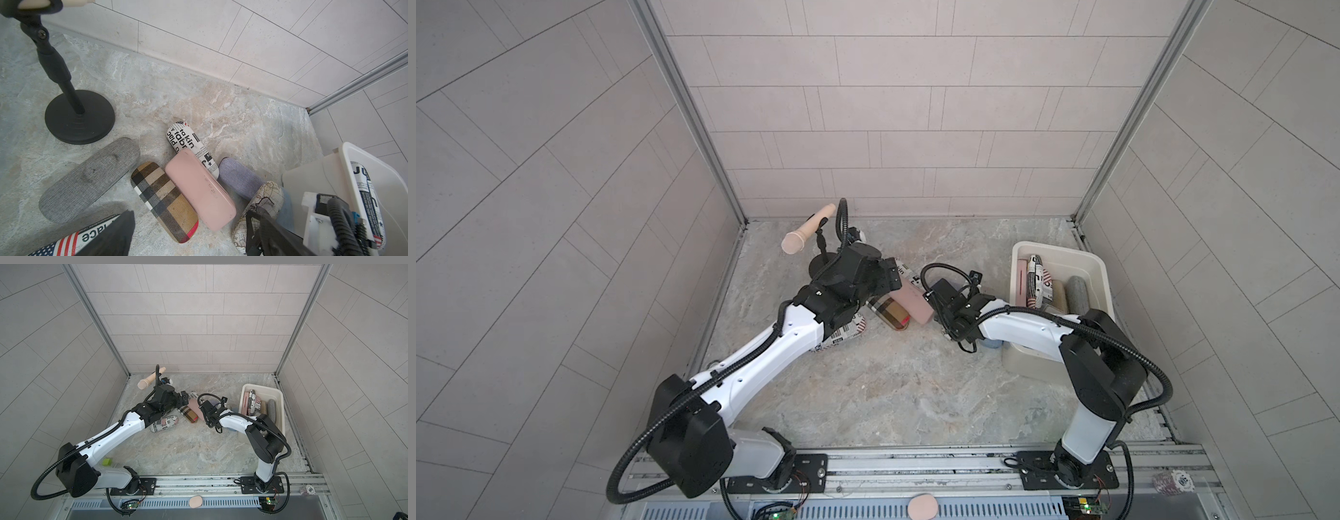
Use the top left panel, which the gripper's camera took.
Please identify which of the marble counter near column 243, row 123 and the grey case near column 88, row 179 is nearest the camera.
grey case
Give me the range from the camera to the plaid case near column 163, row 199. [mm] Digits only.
262
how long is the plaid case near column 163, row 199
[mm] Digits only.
156
